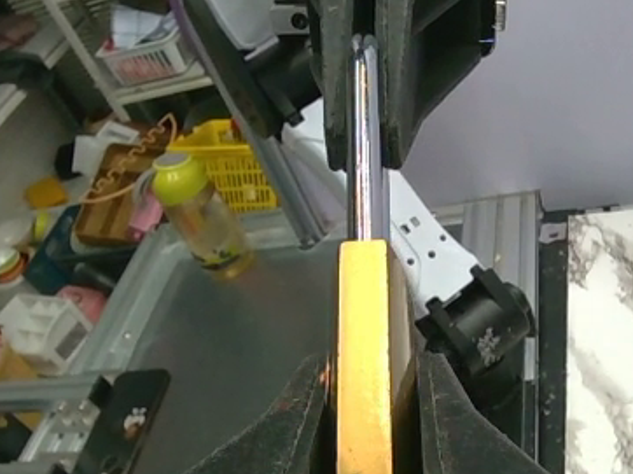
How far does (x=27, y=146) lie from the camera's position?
8.988 ft

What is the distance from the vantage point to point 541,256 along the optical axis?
750 mm

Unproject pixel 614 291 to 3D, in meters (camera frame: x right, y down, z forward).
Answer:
(0.306, 0.055, 0.670)

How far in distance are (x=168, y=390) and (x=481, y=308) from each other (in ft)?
1.40

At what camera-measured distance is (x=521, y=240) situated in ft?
2.53

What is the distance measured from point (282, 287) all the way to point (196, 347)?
126 millimetres

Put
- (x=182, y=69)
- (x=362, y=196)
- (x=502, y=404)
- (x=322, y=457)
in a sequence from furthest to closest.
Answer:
(x=182, y=69) → (x=502, y=404) → (x=362, y=196) → (x=322, y=457)

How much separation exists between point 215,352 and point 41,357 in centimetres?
131.7

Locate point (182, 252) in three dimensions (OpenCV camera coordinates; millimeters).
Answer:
(-187, 24, 1014)

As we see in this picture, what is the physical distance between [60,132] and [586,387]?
2627mm

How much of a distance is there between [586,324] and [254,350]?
0.38 metres

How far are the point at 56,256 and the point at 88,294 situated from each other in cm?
26.8

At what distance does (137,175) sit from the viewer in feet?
7.36

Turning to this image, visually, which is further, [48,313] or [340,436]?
[48,313]

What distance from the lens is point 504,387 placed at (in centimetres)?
59.0

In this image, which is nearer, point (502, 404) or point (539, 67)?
point (502, 404)

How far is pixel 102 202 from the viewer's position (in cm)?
226.7

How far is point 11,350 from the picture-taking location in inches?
77.36

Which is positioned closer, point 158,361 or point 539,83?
point 539,83

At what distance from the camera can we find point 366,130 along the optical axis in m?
0.16

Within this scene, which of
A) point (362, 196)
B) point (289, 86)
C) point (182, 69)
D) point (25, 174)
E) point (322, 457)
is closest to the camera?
point (322, 457)

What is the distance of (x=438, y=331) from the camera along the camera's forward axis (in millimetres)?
538

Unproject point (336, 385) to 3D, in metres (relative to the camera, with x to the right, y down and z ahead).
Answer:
(0.003, 0.025, 0.113)
